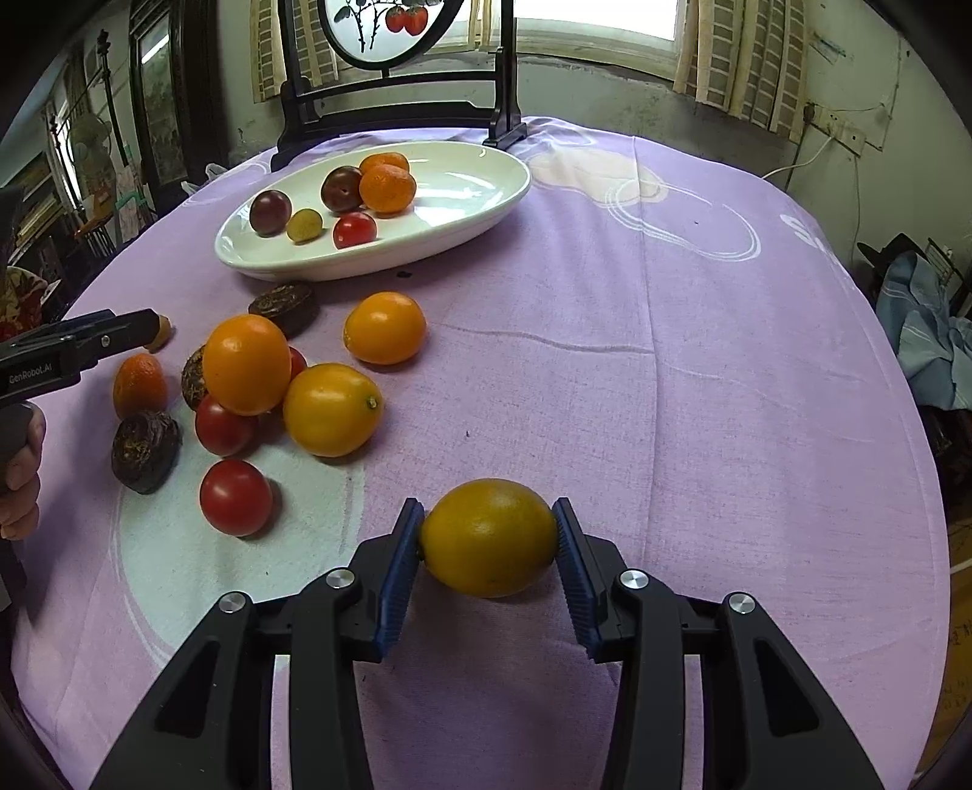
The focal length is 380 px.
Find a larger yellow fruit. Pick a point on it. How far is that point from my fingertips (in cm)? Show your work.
Where the fingertips would meet: pixel (490, 517), depth ≈ 12.9 cm
Larger yellow fruit: pixel (487, 538), depth ≈ 9.4 cm
Ahead = object depth - fingertip depth = 9.4 - 12.9 = -3.5 cm
Right of the fingertips ≈ -0.1 cm
Down from the fingertips ≈ -0.4 cm
Straight-line distance = √(ahead² + right² + down²) = √((-3.5)² + (-0.1)² + (-0.4)²) = 3.5 cm
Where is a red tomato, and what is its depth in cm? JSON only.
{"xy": [234, 492], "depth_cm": 11.1}
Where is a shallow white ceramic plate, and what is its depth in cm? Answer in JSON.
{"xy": [471, 185], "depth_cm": 28.2}
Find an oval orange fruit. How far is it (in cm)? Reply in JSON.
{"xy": [244, 355], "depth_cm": 11.0}
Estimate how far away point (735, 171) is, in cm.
37.1
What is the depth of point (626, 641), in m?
0.06
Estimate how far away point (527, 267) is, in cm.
22.1
